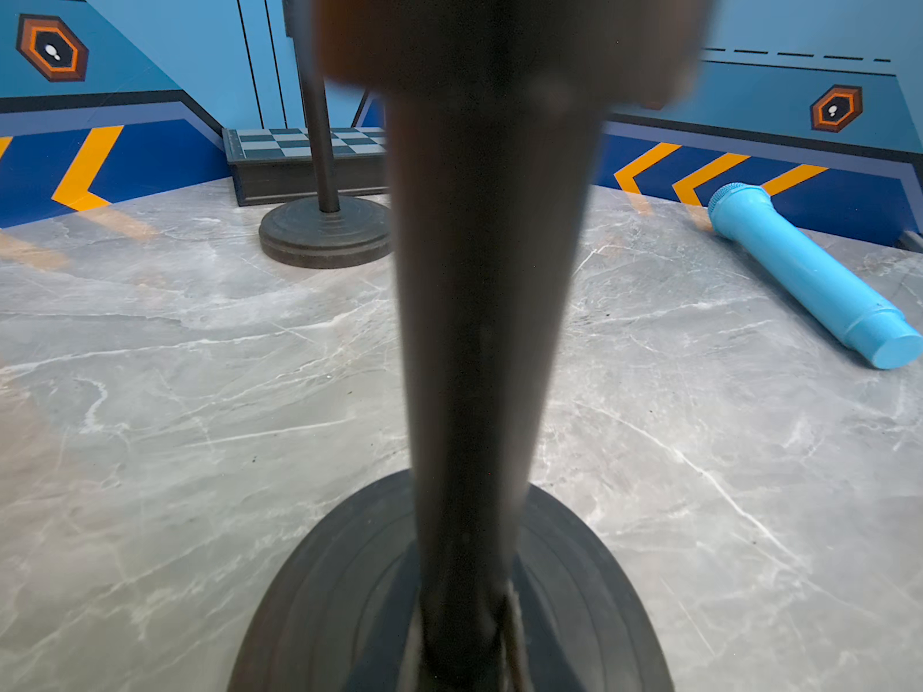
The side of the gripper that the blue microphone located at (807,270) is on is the right.
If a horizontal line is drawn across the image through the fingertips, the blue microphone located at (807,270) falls above it.
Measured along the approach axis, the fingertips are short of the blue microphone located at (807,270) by 8.4 inches.
